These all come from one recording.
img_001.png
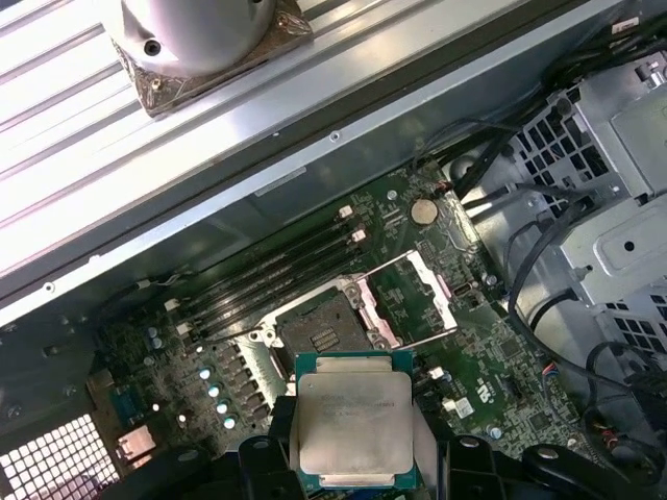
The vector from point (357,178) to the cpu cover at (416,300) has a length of 10.3 cm.
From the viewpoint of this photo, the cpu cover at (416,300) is 31.8 cm away.
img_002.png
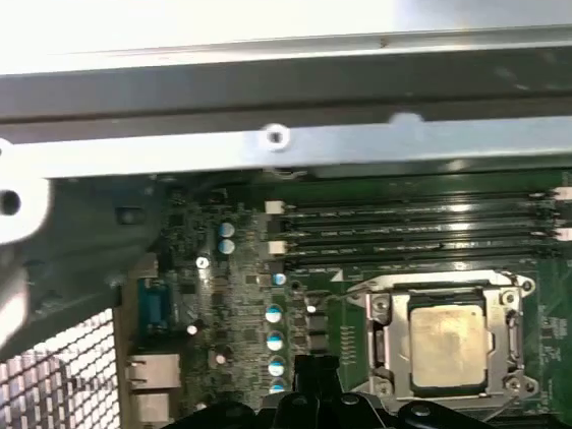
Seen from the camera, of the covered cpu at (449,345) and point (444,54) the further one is the covered cpu at (449,345).
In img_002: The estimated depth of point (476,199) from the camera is 21.6 cm.
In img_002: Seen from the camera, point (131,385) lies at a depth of 19.2 cm.
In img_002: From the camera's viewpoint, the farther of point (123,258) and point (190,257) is point (190,257).
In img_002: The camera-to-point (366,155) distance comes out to 7.1 cm.
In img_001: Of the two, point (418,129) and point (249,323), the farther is point (249,323).
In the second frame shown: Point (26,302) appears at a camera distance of 9.1 cm.
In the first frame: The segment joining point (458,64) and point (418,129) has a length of 6.1 cm.
